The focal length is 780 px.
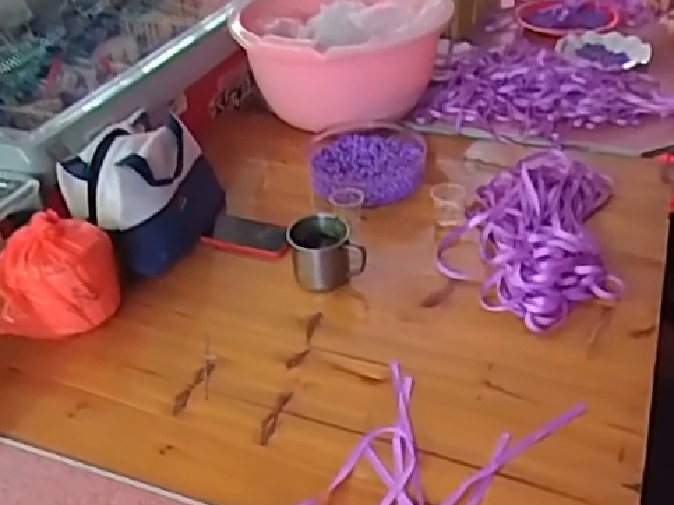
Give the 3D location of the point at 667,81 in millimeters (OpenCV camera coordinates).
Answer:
(582, -301, 1377)

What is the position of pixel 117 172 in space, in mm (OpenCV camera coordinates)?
(-291, -107, 1028)

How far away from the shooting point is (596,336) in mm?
924

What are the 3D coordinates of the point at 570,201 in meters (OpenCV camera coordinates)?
(0.339, -0.074, 1.138)

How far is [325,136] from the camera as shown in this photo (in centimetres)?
135.7

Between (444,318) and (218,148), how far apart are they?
642mm

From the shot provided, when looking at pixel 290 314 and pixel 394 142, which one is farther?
pixel 394 142

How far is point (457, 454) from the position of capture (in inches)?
32.17

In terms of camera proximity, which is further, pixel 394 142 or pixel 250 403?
pixel 394 142

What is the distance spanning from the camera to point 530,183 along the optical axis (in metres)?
1.15

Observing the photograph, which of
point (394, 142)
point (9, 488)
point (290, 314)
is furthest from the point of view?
point (394, 142)

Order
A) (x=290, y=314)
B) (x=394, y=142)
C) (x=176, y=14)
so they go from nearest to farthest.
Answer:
(x=290, y=314), (x=394, y=142), (x=176, y=14)

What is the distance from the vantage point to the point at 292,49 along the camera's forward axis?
1237 millimetres

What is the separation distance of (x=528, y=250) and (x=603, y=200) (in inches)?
7.88

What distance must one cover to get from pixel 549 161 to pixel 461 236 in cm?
20.4

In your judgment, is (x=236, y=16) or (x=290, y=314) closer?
(x=290, y=314)

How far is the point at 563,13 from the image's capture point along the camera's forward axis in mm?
1691

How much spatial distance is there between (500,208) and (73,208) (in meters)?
0.60

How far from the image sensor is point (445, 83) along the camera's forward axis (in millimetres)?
1511

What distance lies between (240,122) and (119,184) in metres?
0.52

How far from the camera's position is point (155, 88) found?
1.35 metres

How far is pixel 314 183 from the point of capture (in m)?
1.22

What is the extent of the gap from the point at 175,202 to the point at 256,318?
0.727 feet
